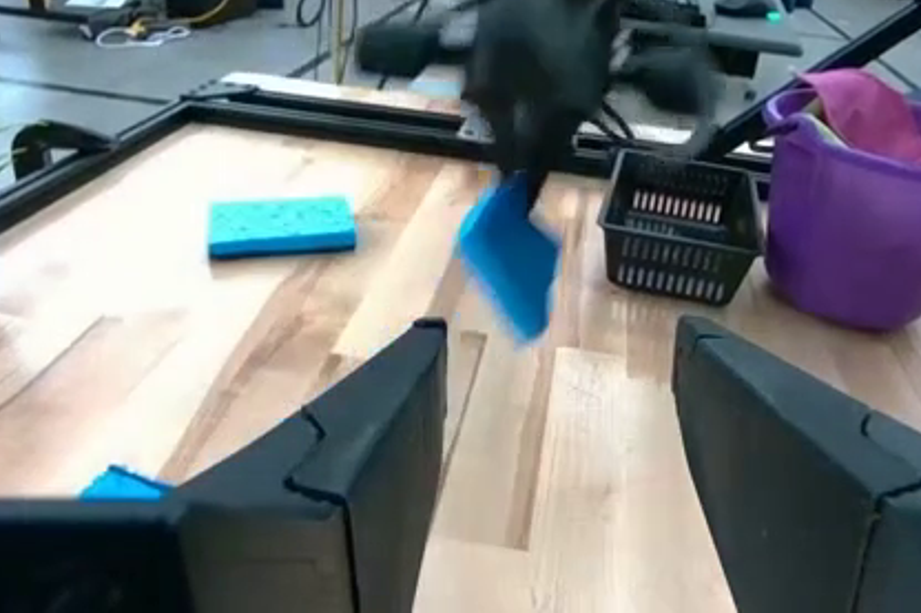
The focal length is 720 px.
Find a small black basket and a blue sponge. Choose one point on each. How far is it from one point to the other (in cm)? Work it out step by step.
Small black basket: pixel (660, 246), depth ≈ 48.7 cm
Blue sponge: pixel (302, 224), depth ≈ 52.9 cm
Difference in the image plane ≈ 25.5 cm
Depth difference = 52.9 − 48.7 = 4.2 cm
Straight-line distance = √(difference in the image plane² + depth difference²) = √(25.5² + 4.2²) = 25.8 cm
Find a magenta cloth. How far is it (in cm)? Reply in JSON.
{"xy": [873, 122], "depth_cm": 51.1}
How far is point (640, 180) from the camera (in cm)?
63.1
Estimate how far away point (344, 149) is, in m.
0.704
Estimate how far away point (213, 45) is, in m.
4.010
